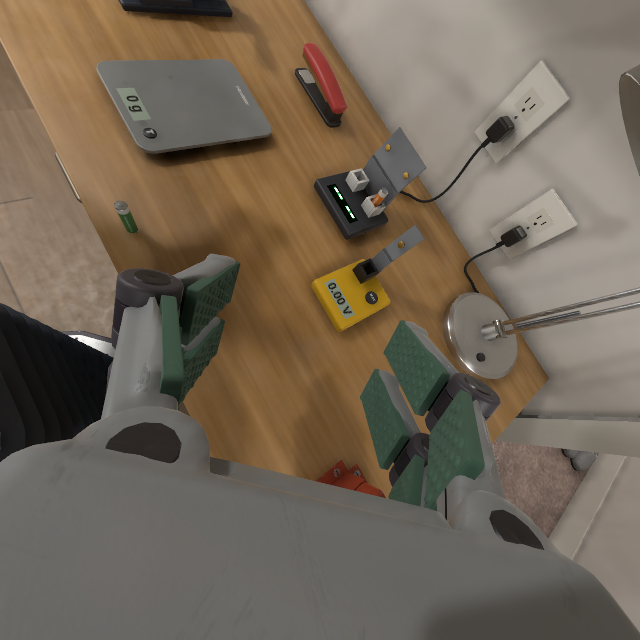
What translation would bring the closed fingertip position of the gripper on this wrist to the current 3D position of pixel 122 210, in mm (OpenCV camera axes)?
(-231, -145, 203)

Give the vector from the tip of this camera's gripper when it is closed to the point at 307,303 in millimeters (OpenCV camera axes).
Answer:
(-13, -39, 304)

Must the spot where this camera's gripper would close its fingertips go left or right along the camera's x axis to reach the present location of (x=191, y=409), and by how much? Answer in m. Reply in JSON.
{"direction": "left", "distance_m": 0.151}

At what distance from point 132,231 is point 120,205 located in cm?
4.6

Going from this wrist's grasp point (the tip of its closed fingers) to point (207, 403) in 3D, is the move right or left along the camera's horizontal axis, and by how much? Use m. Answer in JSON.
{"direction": "left", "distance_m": 0.134}

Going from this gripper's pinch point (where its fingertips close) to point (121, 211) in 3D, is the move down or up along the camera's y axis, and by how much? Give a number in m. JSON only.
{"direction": "up", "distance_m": 0.144}

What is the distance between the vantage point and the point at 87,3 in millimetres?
455

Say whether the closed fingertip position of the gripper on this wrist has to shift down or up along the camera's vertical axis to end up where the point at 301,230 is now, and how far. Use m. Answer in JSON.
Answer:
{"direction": "up", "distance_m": 0.165}

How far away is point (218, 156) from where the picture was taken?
0.455 meters

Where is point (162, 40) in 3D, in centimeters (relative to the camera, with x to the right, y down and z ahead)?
(-27.7, -49.1, 48.5)

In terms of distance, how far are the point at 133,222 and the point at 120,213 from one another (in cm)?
2.4

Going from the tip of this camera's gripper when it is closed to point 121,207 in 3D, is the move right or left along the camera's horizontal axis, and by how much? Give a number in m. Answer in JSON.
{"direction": "left", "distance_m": 0.232}

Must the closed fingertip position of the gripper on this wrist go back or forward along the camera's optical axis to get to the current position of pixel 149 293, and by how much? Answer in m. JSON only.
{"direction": "back", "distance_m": 0.058}

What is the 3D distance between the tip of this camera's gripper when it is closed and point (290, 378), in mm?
272

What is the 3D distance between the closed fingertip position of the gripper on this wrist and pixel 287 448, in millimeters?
283

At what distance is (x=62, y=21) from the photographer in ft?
1.413

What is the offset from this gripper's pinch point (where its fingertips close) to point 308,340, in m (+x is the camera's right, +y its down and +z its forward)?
(-0.011, 0.018, 0.286)

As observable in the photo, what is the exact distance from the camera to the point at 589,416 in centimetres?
53.6

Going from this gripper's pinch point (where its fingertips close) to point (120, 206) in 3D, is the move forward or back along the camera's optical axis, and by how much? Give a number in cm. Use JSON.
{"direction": "forward", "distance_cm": 20.2}
